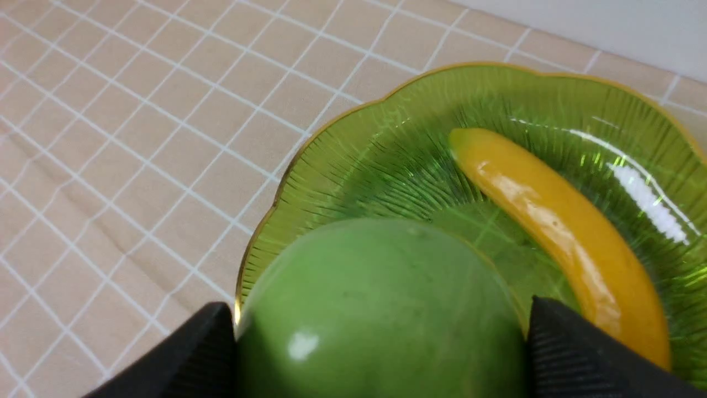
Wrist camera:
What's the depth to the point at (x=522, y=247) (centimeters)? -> about 28 cm
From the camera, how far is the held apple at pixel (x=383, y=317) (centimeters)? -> about 10 cm
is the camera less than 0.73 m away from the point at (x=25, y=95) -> yes
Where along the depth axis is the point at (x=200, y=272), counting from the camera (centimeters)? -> about 33 cm
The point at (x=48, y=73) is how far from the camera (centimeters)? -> about 47 cm
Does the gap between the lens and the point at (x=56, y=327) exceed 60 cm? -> no
